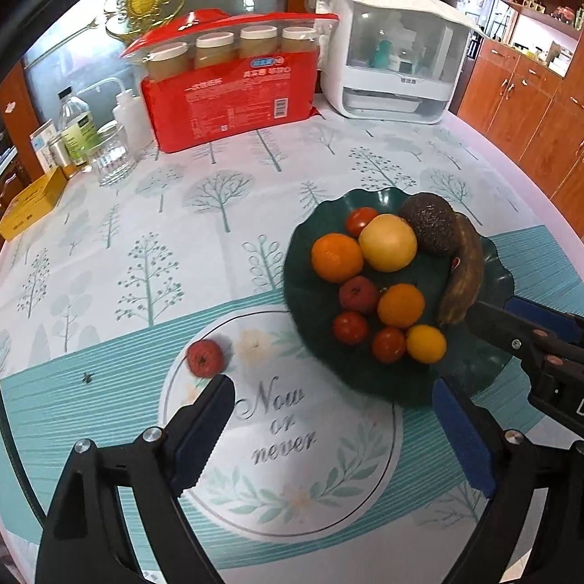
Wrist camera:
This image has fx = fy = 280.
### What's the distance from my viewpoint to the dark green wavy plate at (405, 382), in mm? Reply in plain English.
The z-distance from the camera to the dark green wavy plate at (405, 382) is 206 mm.

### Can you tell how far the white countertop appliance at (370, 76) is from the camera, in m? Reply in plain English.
From the viewpoint of this photo, the white countertop appliance at (370, 76) is 0.349 m away.

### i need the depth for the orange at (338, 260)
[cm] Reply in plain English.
In camera coordinates, the orange at (338, 260) has a depth of 23.3 cm.

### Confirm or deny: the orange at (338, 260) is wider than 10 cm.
No

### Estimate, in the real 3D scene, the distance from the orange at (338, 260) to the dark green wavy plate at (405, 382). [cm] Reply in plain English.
Taking depth into account, the orange at (338, 260) and the dark green wavy plate at (405, 382) are 11.5 cm apart.

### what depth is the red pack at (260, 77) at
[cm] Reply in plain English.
Measured from the camera, the red pack at (260, 77) is 30.7 cm away.

